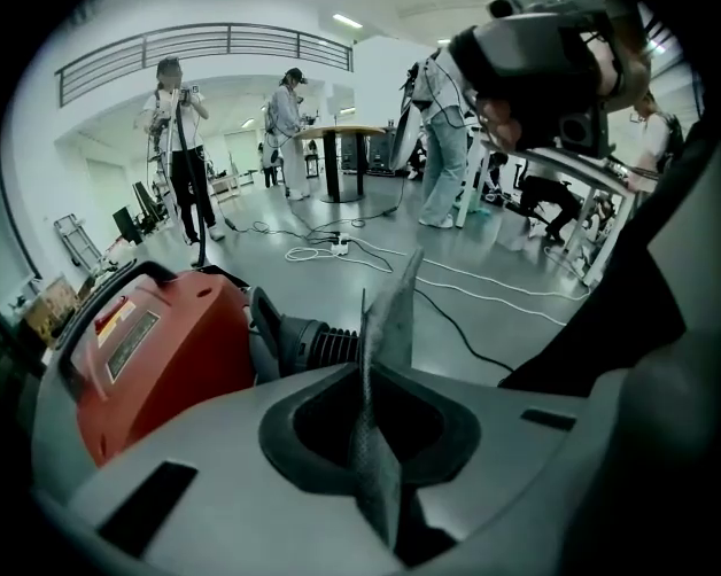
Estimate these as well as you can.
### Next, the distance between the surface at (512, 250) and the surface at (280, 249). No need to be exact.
About 1.64 m

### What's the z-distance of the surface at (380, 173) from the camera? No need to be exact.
About 3.40 m

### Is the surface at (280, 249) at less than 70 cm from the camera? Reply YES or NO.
NO

